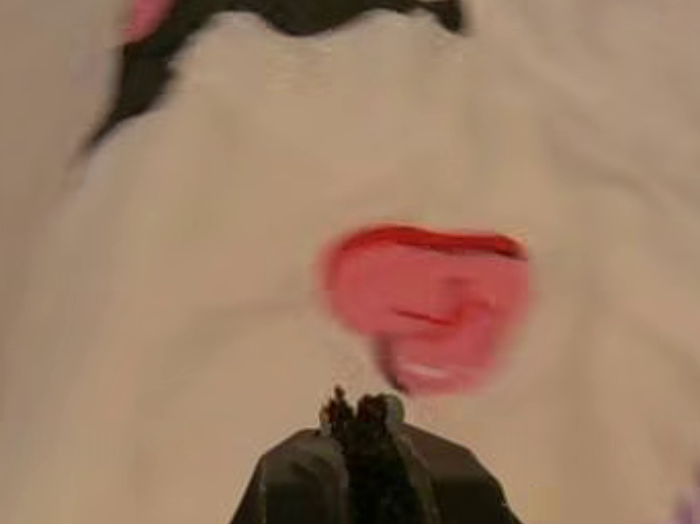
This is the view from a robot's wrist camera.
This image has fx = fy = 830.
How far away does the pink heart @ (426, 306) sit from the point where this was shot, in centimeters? 27.0 cm
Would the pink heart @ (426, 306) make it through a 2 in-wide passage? no
